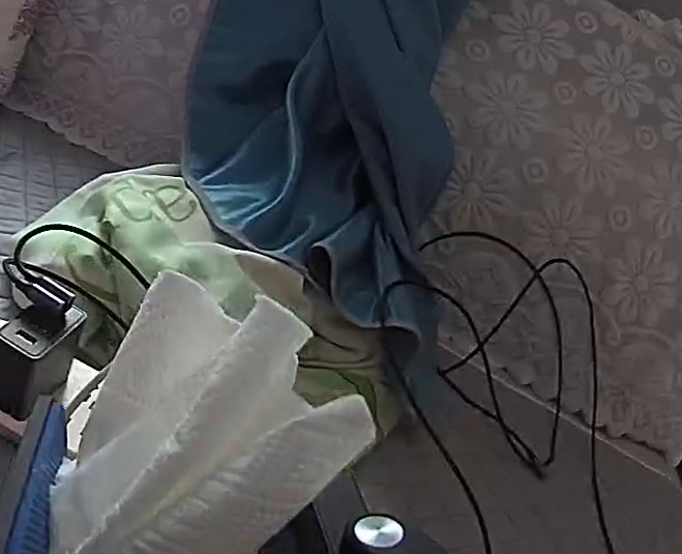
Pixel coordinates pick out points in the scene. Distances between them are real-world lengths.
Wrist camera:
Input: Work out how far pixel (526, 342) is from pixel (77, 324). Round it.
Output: 55 cm or so.
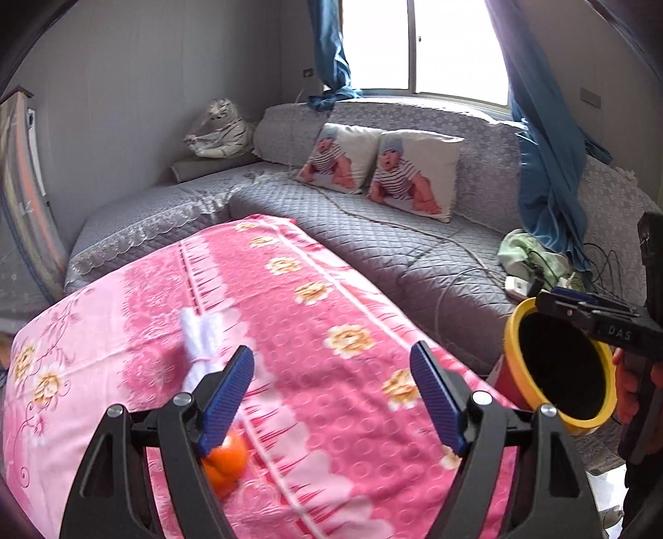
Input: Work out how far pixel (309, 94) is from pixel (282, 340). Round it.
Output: 219 cm or so.
